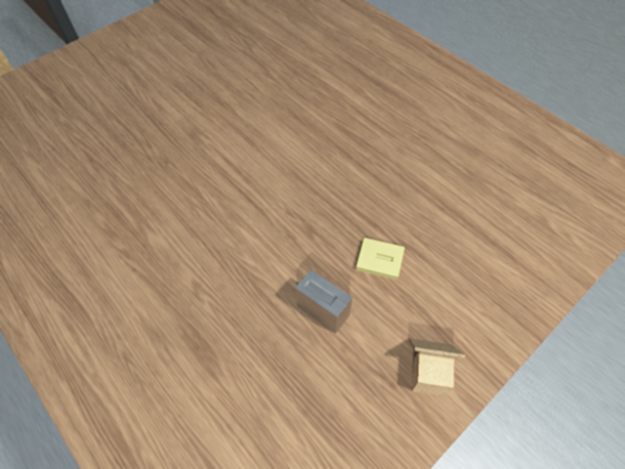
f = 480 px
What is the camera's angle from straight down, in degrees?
~32 deg

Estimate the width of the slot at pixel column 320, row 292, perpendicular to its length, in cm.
~1.6 cm

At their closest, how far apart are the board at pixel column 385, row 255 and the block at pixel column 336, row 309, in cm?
~6.5 cm

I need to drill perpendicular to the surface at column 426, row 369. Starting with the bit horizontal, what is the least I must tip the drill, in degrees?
~90 deg

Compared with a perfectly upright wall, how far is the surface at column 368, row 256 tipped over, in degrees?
~90 deg

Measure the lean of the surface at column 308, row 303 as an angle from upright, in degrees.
~1 deg

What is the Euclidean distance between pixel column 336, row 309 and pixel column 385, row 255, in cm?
~14.2 cm

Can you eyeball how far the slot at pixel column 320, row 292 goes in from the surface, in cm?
~0.8 cm

